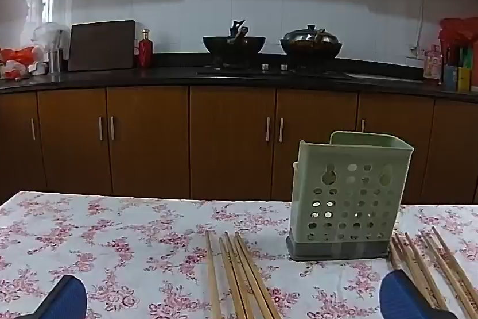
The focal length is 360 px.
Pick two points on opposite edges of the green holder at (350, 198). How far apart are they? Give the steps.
True size ≈ 15.0 cm
Opposite edges: (344, 259), (356, 132)
Size in pixels = √((356 − 344)² + (259 − 132)²) = 128 px
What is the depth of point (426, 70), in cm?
186.8
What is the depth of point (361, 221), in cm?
37.9
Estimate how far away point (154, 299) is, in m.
0.316
